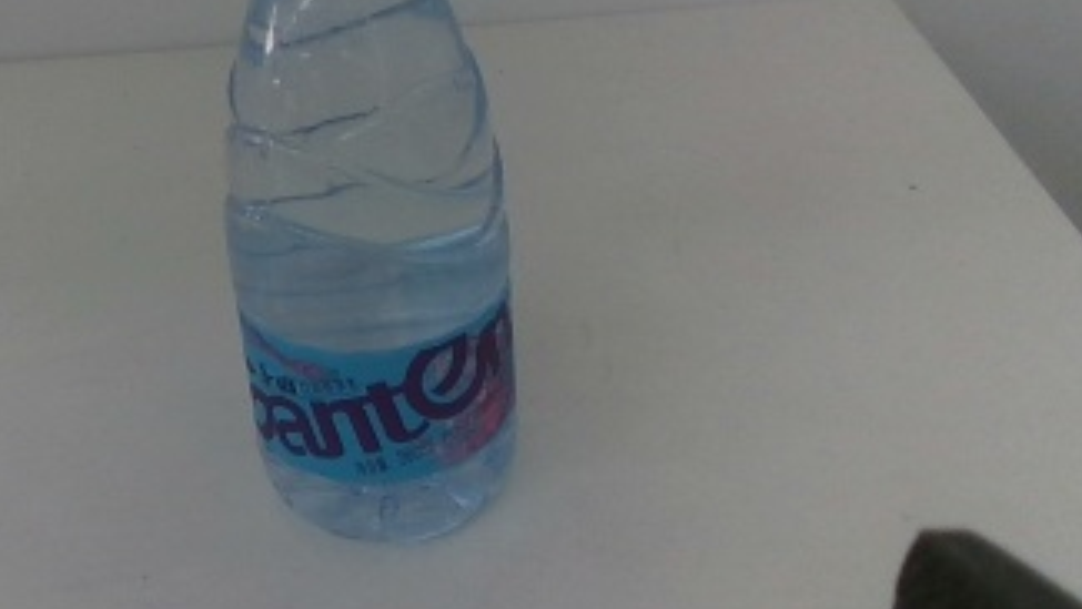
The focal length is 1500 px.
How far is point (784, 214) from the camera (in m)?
0.49
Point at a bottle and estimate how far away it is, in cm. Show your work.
Location: (364, 158)
Edges: (229, 196), (501, 169)
Apparent size = √((501 − 229)² + (196 − 169)²) = 273 px
Real size ≈ 6.2 cm
Distance from the camera = focal length × real size / apparent size = 1500 × 6.2 / 273 = 34.1 cm
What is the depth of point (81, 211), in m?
0.52
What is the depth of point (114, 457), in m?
0.40
